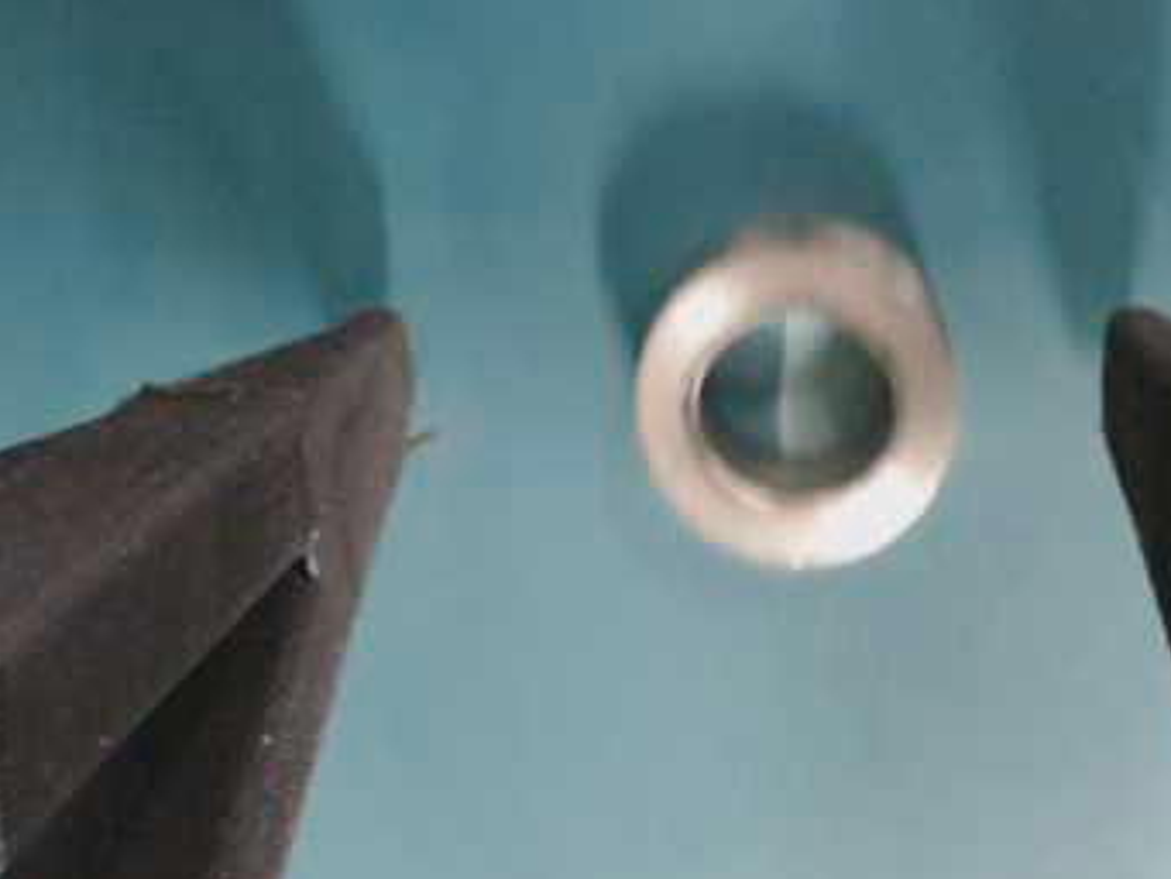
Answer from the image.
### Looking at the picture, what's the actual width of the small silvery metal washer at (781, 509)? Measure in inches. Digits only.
0.8

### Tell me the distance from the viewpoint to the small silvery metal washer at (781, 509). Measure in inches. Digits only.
5.6

